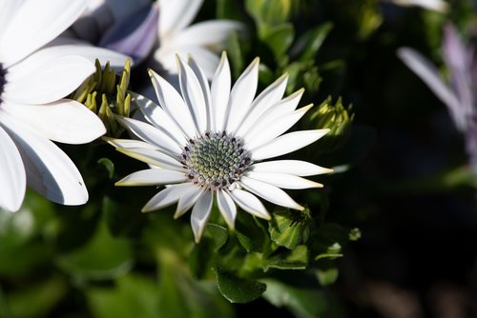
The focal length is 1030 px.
The camera depth at the white petal at column 63, row 52 is 24.3 cm.
At its longest, the white petal at column 63, row 52 measures roughly 2.8 cm.
The distance between the lens and the flower center disc at column 216, row 160 is 23.9 cm.
A grasp on the flower center disc at column 216, row 160 requires a jaw opening of about 1.5 cm.
The span of the green flower bud at column 107, row 95 from edge to edge is 1.3 cm.
